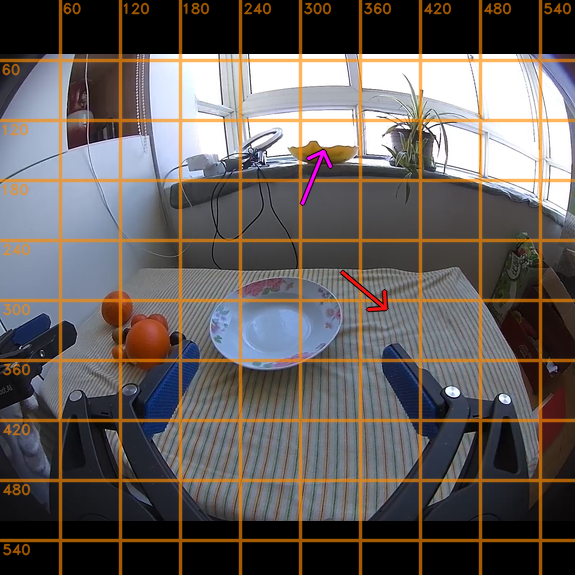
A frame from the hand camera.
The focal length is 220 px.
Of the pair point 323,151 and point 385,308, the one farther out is point 323,151.
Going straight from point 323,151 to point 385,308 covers 0.39 m.
